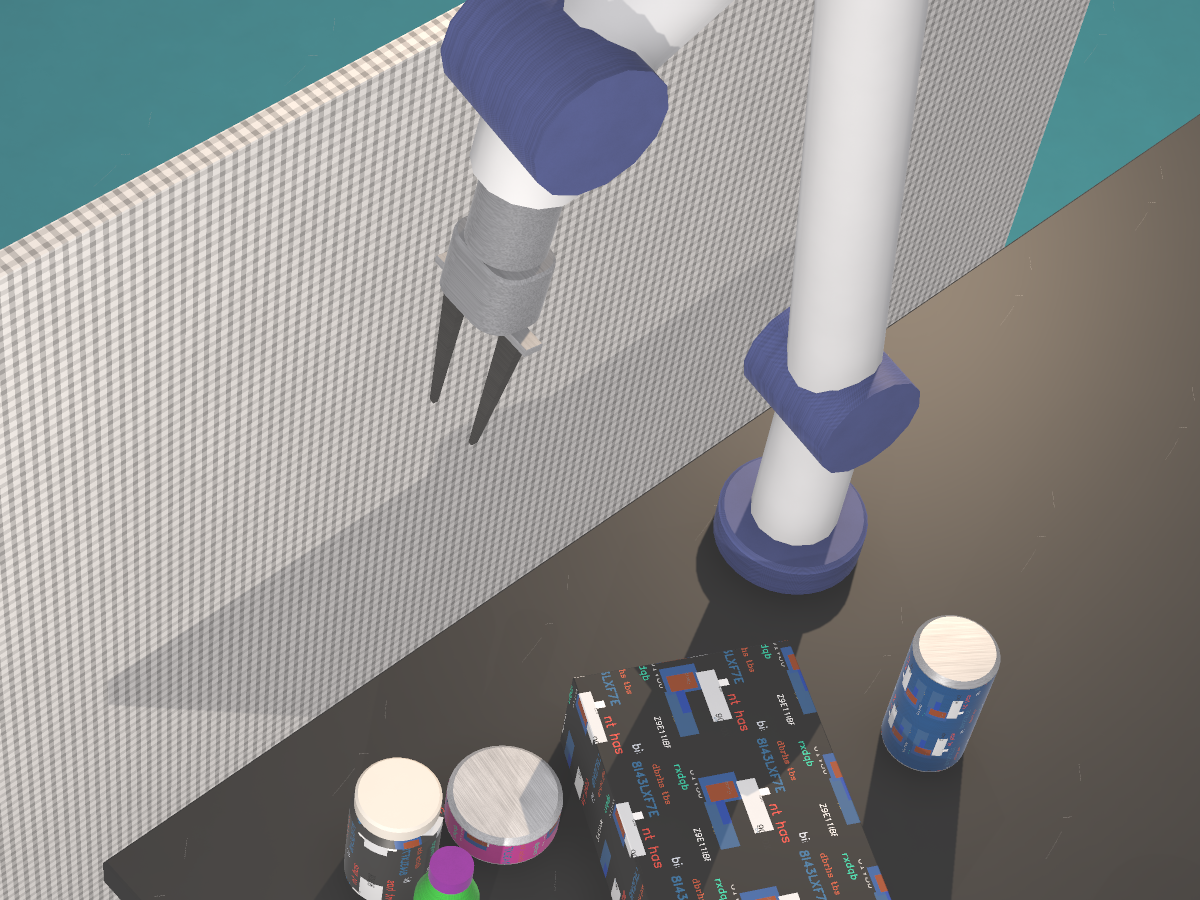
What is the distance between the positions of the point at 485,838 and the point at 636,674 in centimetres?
16.4

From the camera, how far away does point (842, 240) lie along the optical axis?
6.163ft

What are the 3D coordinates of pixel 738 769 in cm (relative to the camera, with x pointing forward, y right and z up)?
(198.0, 10.0, -23.0)

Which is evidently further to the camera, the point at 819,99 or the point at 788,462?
the point at 788,462

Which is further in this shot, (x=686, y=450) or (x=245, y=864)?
(x=686, y=450)

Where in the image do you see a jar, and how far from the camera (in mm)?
[392,829], 1892 mm

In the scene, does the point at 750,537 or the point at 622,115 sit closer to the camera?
the point at 622,115

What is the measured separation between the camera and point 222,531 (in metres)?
2.222

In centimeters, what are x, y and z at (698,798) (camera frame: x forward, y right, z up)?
(196.1, 7.0, -24.8)

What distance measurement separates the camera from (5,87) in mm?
3314

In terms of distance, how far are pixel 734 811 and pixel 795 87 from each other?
760 millimetres

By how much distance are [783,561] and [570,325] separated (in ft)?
1.217

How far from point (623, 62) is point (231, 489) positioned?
760 millimetres

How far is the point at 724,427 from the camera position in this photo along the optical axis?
9.310 ft

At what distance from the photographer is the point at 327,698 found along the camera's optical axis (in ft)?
8.442

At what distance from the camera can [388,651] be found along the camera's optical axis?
260.3 centimetres

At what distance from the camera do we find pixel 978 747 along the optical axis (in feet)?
6.960

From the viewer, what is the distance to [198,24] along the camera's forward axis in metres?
3.423
